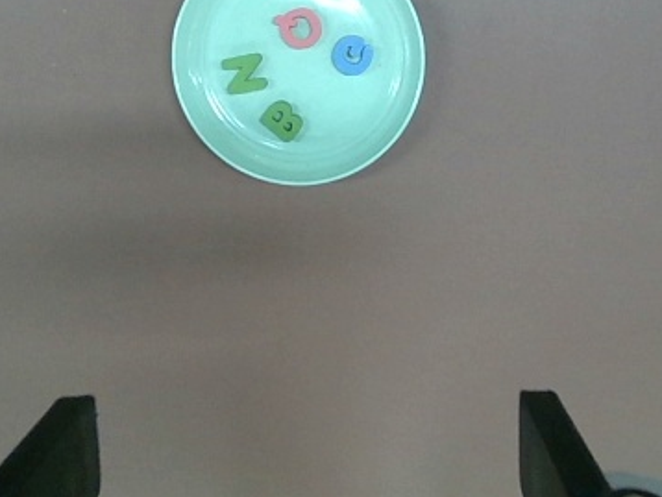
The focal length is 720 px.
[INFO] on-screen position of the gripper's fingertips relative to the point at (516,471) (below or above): above
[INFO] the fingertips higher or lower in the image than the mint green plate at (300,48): lower
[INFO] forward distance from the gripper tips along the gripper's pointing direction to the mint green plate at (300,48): 428 mm
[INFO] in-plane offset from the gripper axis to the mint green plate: 30 mm to the left, then 89 mm up
